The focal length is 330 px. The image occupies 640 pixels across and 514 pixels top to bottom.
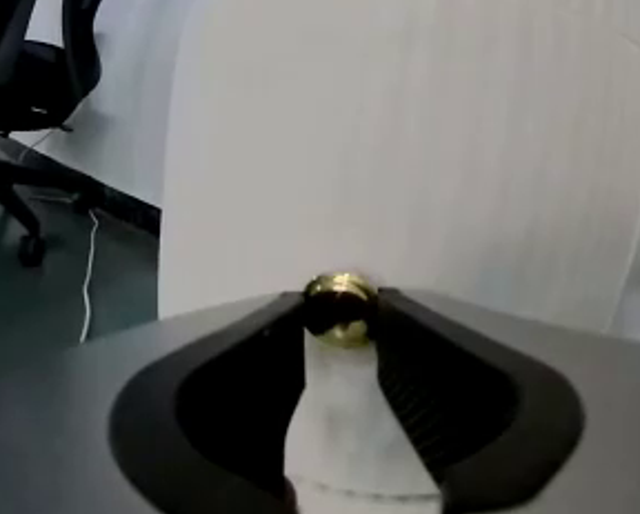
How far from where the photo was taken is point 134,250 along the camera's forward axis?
2.780ft

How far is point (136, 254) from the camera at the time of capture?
82.7 cm

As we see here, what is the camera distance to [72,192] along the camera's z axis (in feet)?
3.29

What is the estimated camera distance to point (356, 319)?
114mm

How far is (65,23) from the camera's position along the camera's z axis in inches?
21.55

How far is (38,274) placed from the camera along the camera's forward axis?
0.64 meters

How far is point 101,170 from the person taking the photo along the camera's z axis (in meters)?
0.99

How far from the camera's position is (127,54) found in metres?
0.83

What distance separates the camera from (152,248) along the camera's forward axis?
2.881ft
